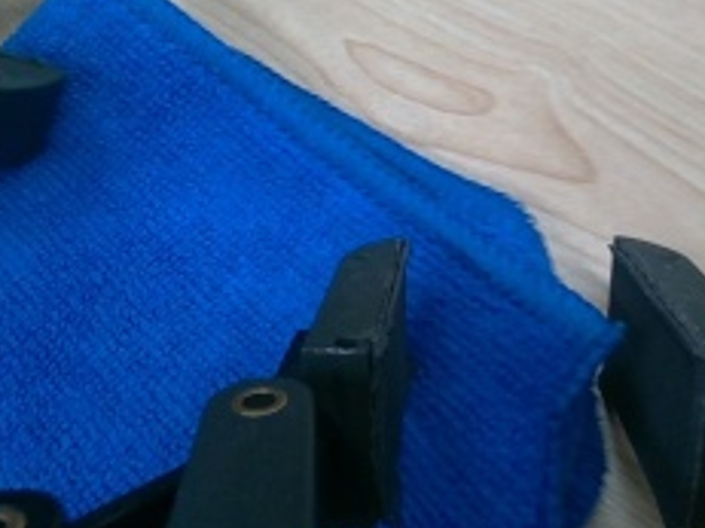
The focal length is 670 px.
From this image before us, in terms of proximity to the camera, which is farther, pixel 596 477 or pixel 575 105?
pixel 575 105

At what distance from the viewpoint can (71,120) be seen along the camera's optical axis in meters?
0.128

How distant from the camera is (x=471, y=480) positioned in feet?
0.272

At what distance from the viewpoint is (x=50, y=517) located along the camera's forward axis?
0.198 feet

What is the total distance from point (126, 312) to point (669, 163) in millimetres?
97

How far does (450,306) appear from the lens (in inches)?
3.59

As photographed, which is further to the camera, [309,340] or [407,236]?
[407,236]

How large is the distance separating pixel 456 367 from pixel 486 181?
0.157ft

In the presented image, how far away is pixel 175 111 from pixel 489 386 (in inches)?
2.93

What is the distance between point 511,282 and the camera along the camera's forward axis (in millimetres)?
88

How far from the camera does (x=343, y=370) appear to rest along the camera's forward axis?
0.069m

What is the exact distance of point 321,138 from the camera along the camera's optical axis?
11.0 cm

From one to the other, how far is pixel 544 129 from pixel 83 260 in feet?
0.277

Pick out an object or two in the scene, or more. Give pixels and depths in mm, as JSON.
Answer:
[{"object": "towel", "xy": [83, 282], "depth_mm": 111}]

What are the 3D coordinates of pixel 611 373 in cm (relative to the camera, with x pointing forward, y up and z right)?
(8.6, -1.5, 3.5)

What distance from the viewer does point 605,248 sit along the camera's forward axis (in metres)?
0.113

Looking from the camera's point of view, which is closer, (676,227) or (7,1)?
(676,227)

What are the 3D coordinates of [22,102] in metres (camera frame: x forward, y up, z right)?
(0.124, 0.028, -0.056)
